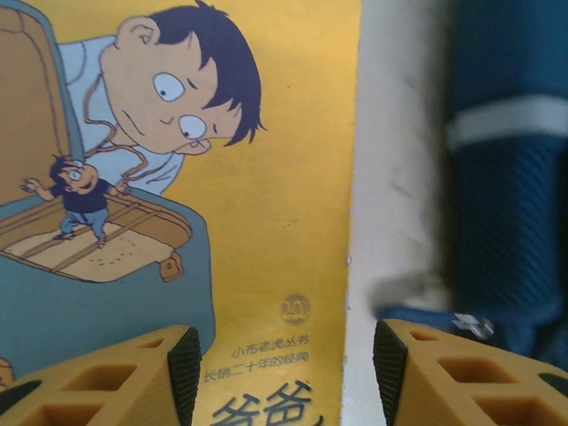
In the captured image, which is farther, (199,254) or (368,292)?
(368,292)

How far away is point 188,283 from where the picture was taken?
0.102 m

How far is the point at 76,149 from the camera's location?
0.090 m

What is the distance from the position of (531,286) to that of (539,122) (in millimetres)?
58

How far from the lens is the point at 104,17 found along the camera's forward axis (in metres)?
0.091

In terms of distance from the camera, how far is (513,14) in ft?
0.379

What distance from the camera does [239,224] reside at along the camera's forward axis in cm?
11.0

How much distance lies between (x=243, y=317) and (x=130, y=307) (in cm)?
3.4

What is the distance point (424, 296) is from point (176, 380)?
11.2 cm

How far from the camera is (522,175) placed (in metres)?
0.117

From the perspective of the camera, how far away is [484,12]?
0.122 metres

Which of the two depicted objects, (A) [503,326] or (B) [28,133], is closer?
(B) [28,133]

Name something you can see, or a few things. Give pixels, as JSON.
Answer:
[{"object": "yellow book", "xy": [293, 177]}]

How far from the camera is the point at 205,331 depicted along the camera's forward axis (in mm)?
105

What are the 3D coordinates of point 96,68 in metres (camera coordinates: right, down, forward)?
(-0.049, -0.038, 0.092)

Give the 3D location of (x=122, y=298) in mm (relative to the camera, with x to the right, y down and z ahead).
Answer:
(-43, 24, 95)

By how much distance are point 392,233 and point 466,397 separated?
0.089m

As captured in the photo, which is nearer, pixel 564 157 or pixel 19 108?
pixel 19 108
